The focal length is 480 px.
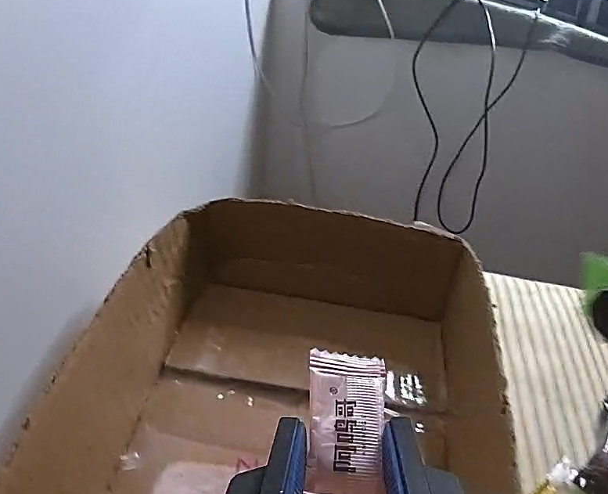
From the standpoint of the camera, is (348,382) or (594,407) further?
(594,407)

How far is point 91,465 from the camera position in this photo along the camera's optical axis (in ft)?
0.578

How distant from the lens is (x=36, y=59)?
6.84 inches

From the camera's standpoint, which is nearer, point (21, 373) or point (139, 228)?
point (21, 373)

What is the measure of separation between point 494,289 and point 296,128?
0.398 metres

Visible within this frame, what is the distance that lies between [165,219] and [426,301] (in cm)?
20.7

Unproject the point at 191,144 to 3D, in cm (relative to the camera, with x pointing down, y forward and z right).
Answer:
(-8.9, 39.8, -9.6)

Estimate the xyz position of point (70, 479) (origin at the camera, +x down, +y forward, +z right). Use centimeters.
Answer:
(8.9, 16.0, -9.7)

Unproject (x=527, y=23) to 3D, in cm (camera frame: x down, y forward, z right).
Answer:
(-29.2, 51.5, 27.1)

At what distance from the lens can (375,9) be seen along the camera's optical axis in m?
0.545

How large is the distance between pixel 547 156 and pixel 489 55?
16.4 centimetres

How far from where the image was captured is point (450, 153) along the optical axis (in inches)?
24.66

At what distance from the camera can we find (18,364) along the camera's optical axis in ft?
0.620

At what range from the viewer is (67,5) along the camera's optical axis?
0.606ft

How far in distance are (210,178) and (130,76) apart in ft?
0.671

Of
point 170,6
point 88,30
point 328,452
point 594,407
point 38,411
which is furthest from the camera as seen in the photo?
point 170,6

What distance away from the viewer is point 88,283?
0.837ft

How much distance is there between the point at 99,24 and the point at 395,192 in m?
0.517

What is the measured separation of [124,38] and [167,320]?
16.5 centimetres

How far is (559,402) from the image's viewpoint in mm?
248

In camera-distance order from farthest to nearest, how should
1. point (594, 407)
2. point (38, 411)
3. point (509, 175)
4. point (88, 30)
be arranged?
point (509, 175) → point (594, 407) → point (88, 30) → point (38, 411)

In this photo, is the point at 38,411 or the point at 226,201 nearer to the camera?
the point at 38,411

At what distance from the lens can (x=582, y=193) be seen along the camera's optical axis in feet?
2.004
